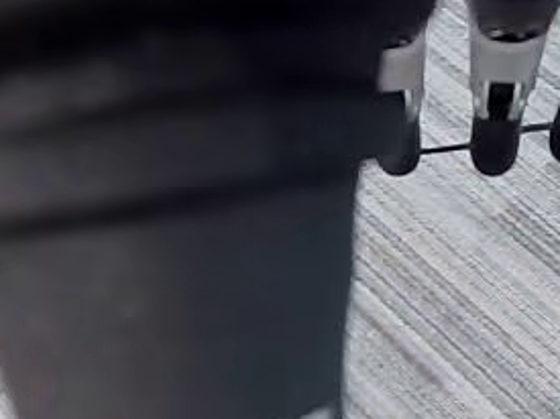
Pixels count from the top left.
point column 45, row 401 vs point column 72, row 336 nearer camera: point column 72, row 336
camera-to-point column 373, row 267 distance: 640 millimetres
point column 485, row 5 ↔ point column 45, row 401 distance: 118 millimetres
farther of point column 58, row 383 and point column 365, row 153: point column 58, row 383
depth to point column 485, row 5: 140 millimetres
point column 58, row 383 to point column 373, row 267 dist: 560 millimetres
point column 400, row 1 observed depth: 66 millimetres
